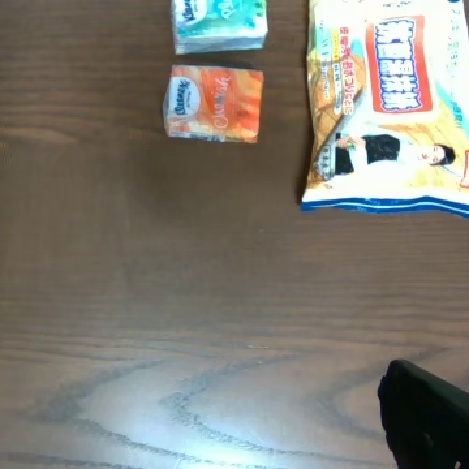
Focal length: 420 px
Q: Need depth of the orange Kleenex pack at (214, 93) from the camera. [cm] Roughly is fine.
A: 33 cm
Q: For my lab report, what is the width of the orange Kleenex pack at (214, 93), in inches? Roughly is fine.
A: 3 in
